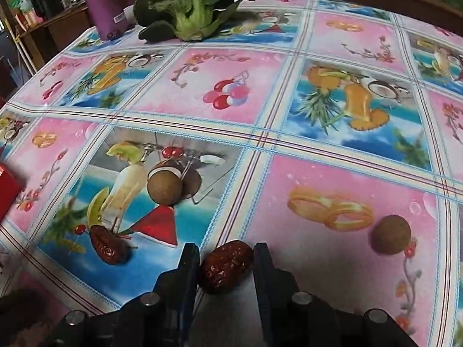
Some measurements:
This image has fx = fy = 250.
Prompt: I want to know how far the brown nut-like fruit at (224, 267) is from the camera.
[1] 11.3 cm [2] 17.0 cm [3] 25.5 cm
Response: 1

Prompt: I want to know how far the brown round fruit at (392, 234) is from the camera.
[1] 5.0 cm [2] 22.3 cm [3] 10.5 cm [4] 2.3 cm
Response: 3

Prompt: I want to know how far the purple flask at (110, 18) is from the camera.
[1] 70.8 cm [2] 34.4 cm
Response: 2

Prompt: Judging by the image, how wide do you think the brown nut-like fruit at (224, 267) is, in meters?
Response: 0.020 m

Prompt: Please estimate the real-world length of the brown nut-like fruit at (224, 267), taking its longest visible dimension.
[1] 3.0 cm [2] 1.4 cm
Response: 1

